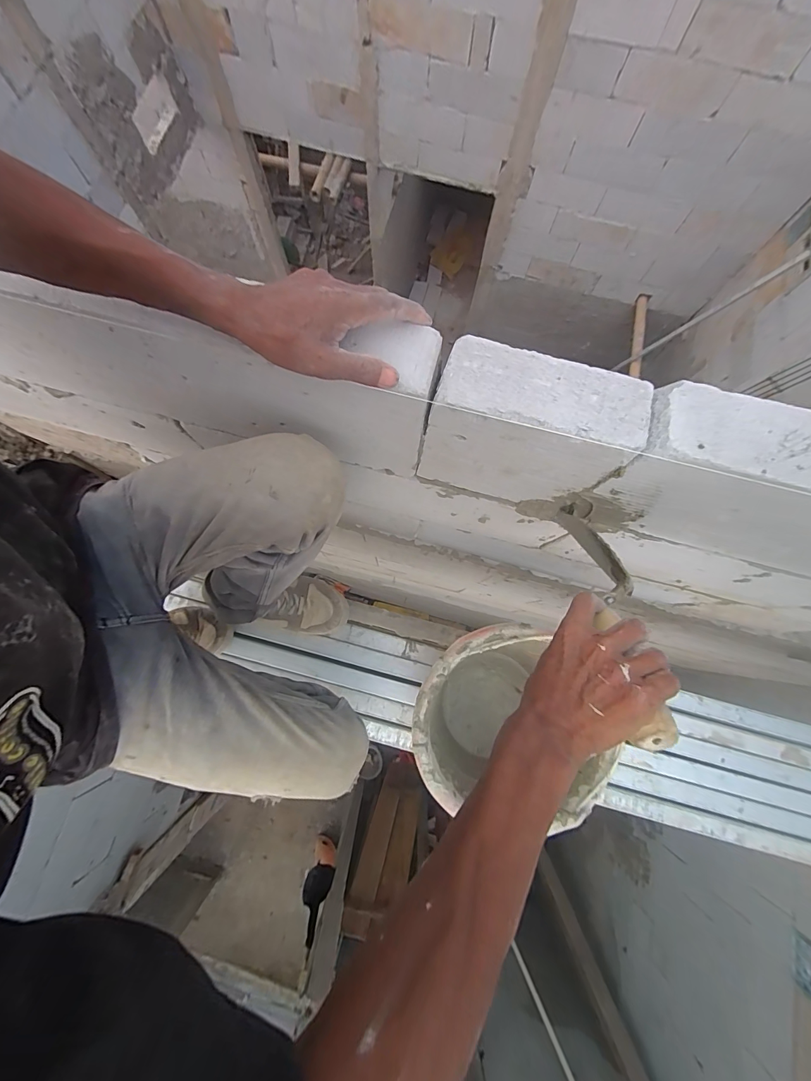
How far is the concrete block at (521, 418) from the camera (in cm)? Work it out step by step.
Opposite edges: (436, 390), (646, 444)
True span ≈ 24.3 cm
Span in pixels = sqrt((646 - 436)^2 + (444 - 390)^2) = 217 px
Focal length ≈ 380 px
Distance from the camera = focal length * true span / span in pixels = 380 * 24.3 / 217 = 42.6 cm
